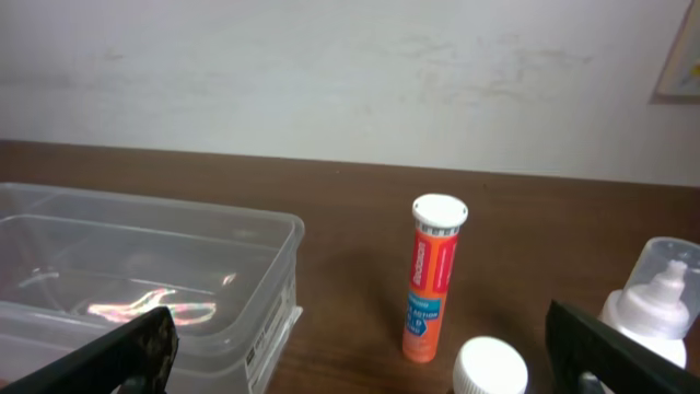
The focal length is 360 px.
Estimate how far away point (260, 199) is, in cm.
50.9
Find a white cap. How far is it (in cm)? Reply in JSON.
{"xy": [489, 372], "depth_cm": 14.9}
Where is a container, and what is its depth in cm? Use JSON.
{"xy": [441, 212], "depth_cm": 21.9}
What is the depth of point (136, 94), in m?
0.63
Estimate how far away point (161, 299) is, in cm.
33.7
